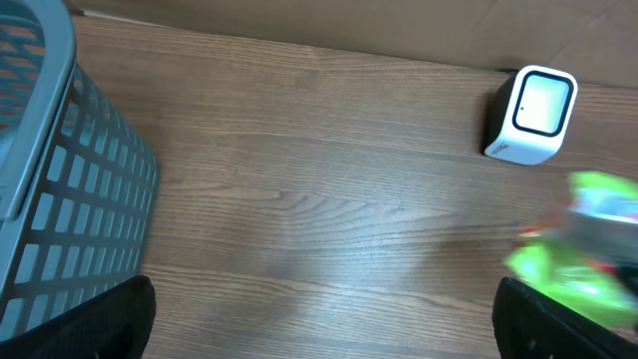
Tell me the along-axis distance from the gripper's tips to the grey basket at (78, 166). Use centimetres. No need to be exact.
18 cm.
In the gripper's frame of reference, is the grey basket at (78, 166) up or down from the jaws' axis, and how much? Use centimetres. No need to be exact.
4 cm down.
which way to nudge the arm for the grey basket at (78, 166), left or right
Left.
